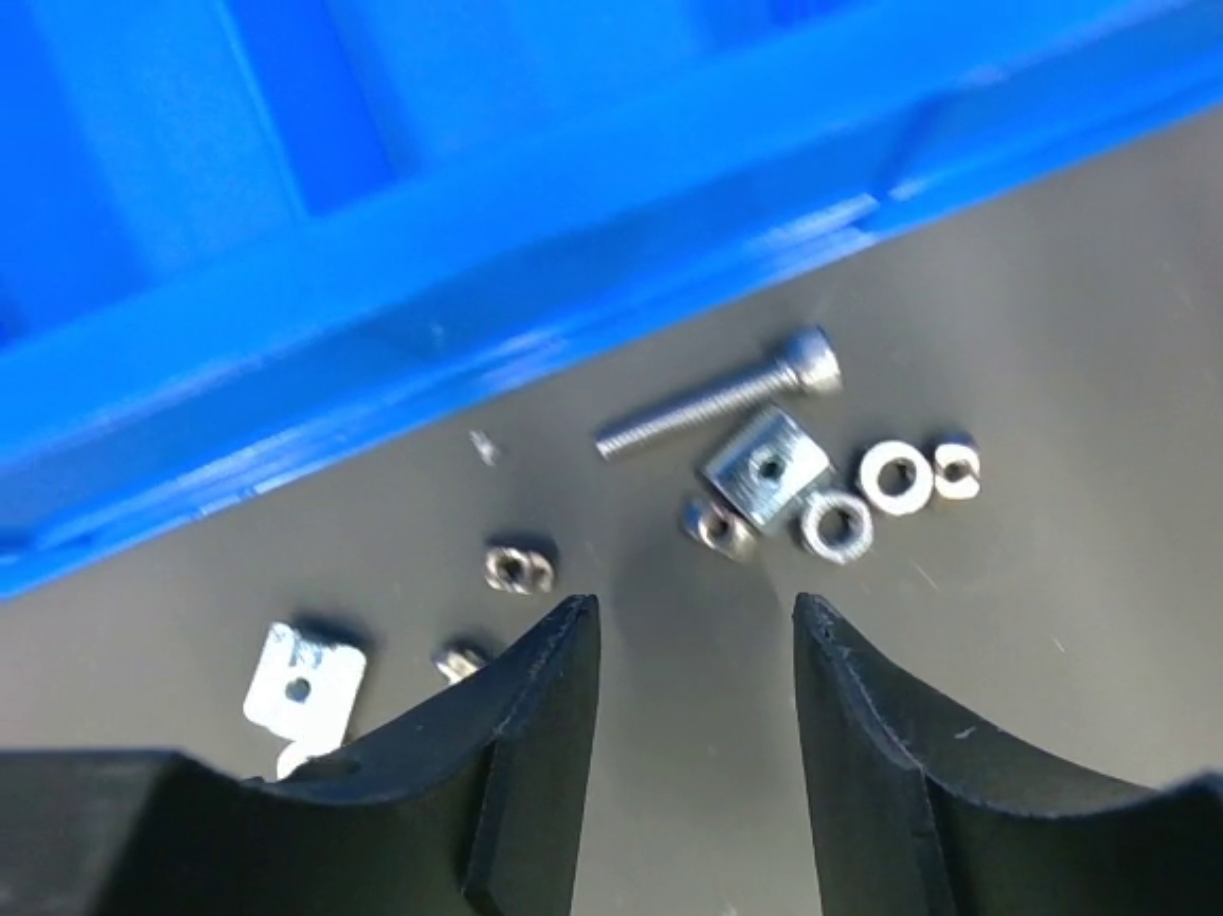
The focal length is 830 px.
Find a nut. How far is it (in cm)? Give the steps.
Position in the image: (836, 527)
Edges: (800, 526), (872, 526)
Size in pixels = 872 - 800 = 72 px
Physical size: about 1.4 cm
Distance = focal length * physical size / size in pixels = 830 * 1.4 / 72 = 16.1 cm
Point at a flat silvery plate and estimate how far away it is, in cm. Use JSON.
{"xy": [303, 678], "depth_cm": 16.2}
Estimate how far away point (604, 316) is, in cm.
14.9
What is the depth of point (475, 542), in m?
0.17
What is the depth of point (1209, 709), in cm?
16.5
